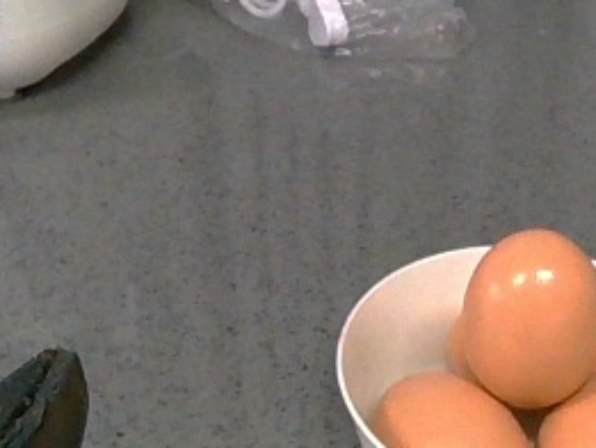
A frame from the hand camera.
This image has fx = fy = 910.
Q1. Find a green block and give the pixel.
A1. I don't see any green block in this image.

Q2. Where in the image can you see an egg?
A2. x=533, y=316

